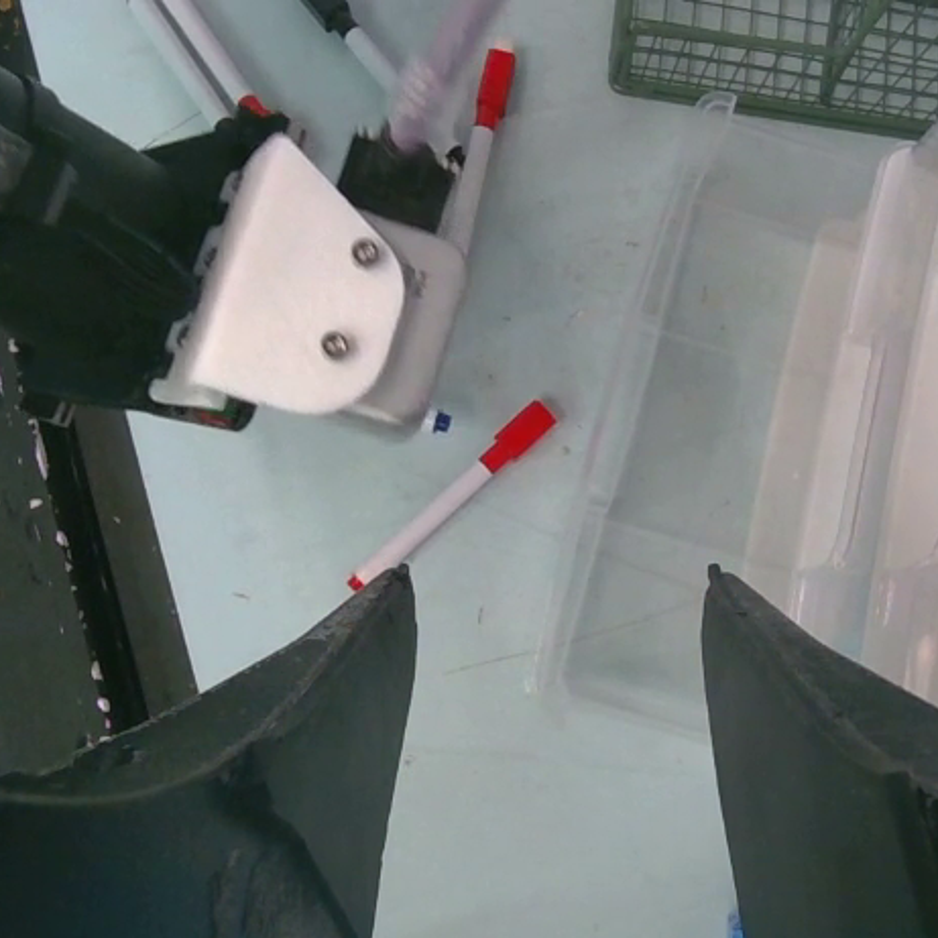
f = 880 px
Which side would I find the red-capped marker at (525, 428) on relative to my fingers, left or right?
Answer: left
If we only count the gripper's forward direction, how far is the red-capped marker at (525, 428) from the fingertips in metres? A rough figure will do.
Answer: 0.16
